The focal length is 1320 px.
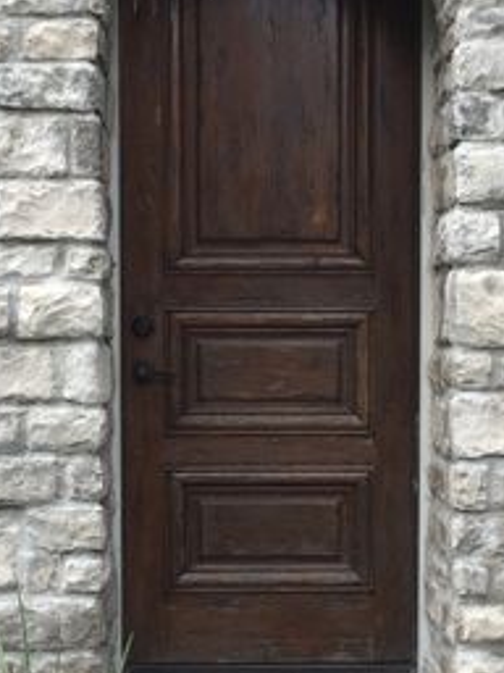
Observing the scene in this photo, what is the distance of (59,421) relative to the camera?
3.50 m

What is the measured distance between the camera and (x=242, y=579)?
4.06 metres

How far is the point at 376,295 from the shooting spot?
13.3 ft

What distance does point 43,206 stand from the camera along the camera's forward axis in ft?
11.5

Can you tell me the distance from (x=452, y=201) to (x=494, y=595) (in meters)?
1.06

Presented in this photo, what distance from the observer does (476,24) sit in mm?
3534

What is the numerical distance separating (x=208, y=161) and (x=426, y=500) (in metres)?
1.22

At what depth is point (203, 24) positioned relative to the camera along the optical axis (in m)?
4.04

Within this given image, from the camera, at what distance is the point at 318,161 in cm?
404

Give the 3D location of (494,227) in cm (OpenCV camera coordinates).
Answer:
(64, -29, 352)

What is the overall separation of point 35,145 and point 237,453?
3.77 feet

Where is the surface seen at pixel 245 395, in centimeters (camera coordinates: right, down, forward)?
(-2, 18, 405)

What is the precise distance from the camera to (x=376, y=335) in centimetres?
406

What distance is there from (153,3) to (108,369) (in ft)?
3.80

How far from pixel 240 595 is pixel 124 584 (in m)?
0.36

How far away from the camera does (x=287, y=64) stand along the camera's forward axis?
4044 mm

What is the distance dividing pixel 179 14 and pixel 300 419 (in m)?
1.28

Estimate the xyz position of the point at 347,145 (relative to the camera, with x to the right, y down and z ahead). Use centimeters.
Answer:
(29, -58, 405)
